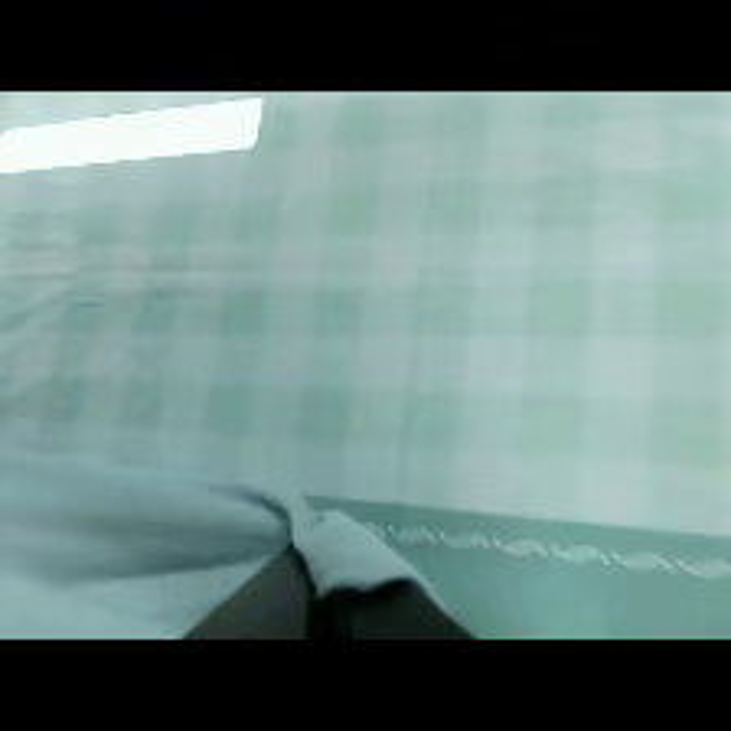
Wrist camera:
[request] Let me know the depth of the spot at pixel (575, 569).
Options: 148 mm | 314 mm | 216 mm | 458 mm
[reply] 458 mm
[request] What is the distance between the spot at pixel (592, 367) and the spot at pixel (647, 138), measured point to point?
Options: 508 mm | 286 mm | 161 mm
[reply] 161 mm
[request] Between the spot at pixel (76, 422) and the spot at pixel (592, 367), which is further from where the shot was taken?
Options: the spot at pixel (592, 367) | the spot at pixel (76, 422)
[reply] the spot at pixel (76, 422)
[request] Tell me how far into the scene the spot at pixel (468, 455) sits, measured from the camera.
Options: 502 mm | 915 mm
[reply] 502 mm
[request] what depth is the spot at pixel (611, 168) at
Options: 508 mm | 114 mm | 54 mm | 240 mm
[reply] 508 mm
[request] From where this photo was taken, how far away is the spot at pixel (647, 138)?
Options: 504 mm | 735 mm | 1072 mm | 345 mm
[reply] 504 mm
[request] I need to know: is the spot at pixel (425, 478) over 330 mm from the camera?
Options: Yes | No
[reply] Yes
